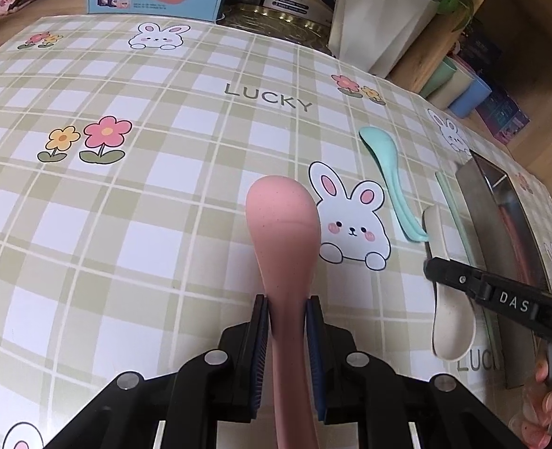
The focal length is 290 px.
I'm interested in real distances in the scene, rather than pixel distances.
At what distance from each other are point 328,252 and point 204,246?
84 mm

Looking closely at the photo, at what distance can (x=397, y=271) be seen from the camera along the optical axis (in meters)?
0.209

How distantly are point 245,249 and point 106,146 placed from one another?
133 mm

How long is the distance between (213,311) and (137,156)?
4.94 inches

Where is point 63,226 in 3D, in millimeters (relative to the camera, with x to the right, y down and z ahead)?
(-135, 1, 148)

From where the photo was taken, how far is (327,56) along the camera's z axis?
0.386 metres

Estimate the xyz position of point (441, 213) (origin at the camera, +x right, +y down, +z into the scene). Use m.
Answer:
(0.172, -0.012, 0.267)

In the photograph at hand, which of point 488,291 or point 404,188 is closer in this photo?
point 488,291

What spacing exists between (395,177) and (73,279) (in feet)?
0.885

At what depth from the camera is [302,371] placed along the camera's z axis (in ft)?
0.342

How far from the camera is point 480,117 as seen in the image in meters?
0.618

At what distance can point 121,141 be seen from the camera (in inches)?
7.67

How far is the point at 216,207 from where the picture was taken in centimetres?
19.0

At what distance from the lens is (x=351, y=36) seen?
0.385m

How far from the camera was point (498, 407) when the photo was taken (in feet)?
0.539

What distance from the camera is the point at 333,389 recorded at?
0.227 feet

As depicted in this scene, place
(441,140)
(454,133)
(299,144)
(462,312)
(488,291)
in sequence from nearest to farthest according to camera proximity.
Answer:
(488,291), (462,312), (299,144), (441,140), (454,133)

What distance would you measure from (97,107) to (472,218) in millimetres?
405

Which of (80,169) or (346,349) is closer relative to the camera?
(346,349)

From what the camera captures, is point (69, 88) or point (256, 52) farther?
point (256, 52)

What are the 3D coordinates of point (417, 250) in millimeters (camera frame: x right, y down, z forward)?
(120, 22, 227)

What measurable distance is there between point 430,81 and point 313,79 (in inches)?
10.37

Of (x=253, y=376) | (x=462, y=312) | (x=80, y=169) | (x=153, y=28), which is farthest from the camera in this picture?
(x=153, y=28)
